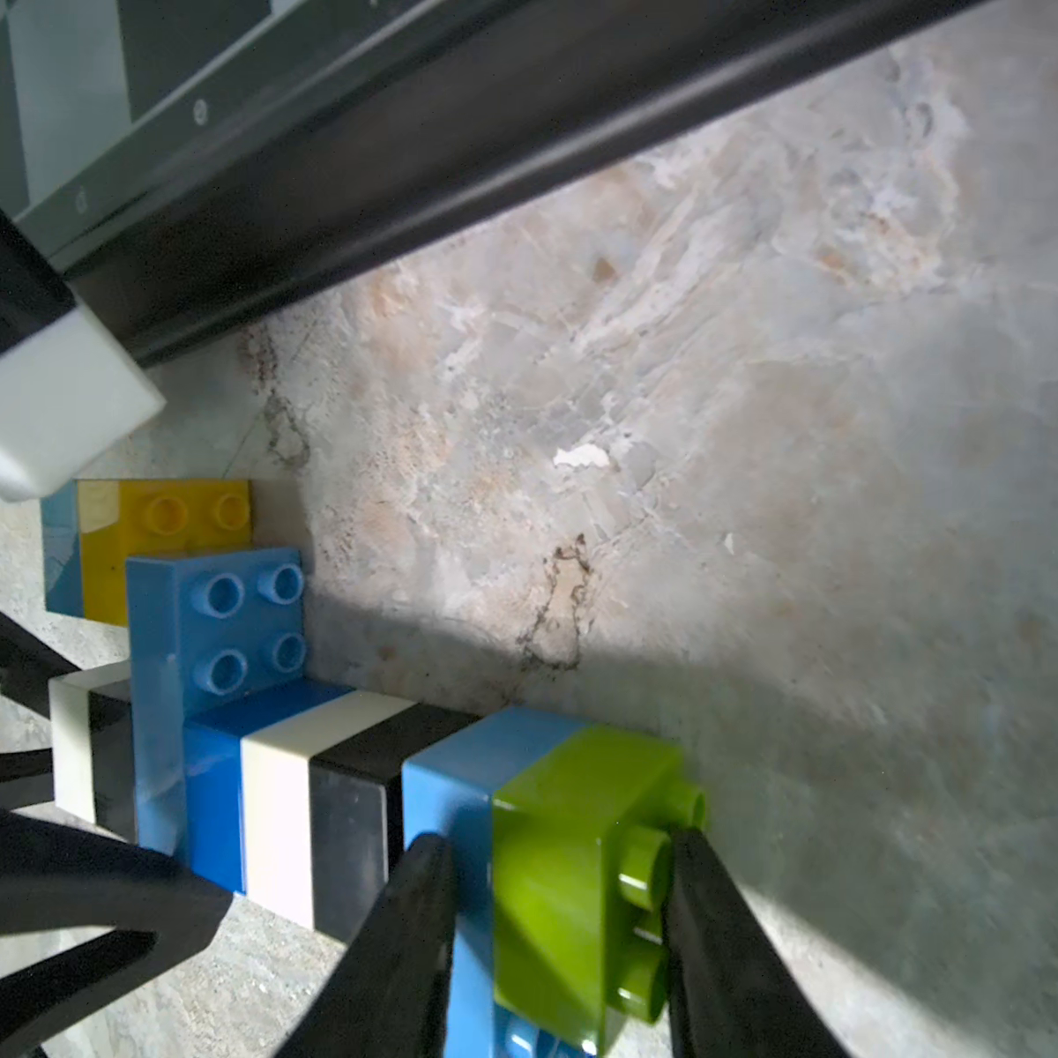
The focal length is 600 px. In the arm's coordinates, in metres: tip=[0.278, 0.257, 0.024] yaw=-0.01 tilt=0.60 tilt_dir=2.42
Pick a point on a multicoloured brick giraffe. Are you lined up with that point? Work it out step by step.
Multicoloured brick giraffe: pixel (277, 796)
Going straight down, the gripper lands at: (549, 861)
Error right in the image ≈ -0.051 m
Error up in the image ≈ 0.002 m
Image right, in the arm's axes = (cos(yaw), sin(yaw)) = (cos(-0.01), sin(-0.01)) = (1.000, -0.010)
Image up, in the arm's axes = (-sin(yaw), cos(yaw)) = (0.010, 1.000)
Move = error right × image right + error up × image up = -0.051 × (1.000, -0.010) + 0.002 × (0.010, 1.000) = (-0.051, 0.003) m
New position = tip + move = (0.278, 0.257) + (-0.051, 0.003) = (0.227, 0.260) m
Distance to move = √((-0.051)² + 0.003²) = 0.051 m
Lined up (within 0.02 m)? 0.051 ≥ 0.02, so no
